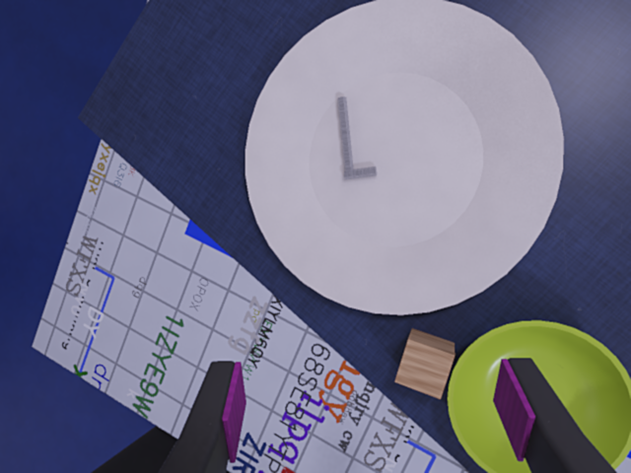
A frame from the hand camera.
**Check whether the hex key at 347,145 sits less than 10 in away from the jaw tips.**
Yes.

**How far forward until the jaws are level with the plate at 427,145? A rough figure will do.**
8 in.

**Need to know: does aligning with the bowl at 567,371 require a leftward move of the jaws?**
No.

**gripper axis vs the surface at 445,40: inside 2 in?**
No.

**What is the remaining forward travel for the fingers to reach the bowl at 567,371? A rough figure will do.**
5 in.

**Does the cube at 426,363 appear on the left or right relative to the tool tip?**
Right.

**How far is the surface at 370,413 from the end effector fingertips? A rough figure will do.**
9 in.

